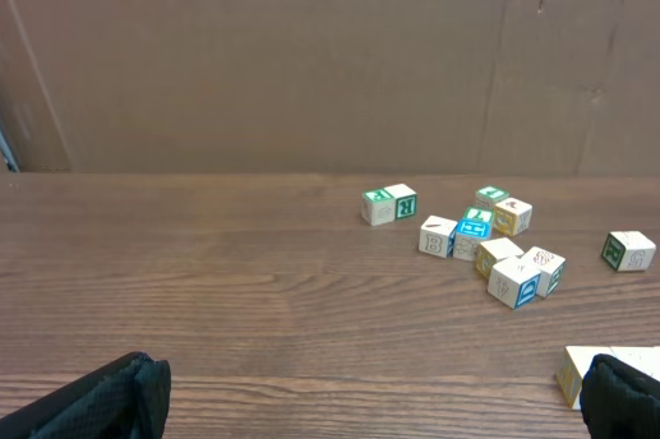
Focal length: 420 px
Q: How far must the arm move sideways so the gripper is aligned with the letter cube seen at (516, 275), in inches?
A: 5.2 in right.
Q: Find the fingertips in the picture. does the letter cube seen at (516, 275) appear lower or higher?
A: Higher.
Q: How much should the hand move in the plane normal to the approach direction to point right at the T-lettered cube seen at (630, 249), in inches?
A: 10.0 in right, 4.5 in down.
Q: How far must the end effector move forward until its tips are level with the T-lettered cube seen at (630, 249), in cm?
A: 26.9 cm.
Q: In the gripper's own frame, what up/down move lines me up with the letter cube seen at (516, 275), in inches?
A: 4.5 in down.
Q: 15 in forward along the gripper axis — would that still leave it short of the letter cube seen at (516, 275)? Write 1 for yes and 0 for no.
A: 0
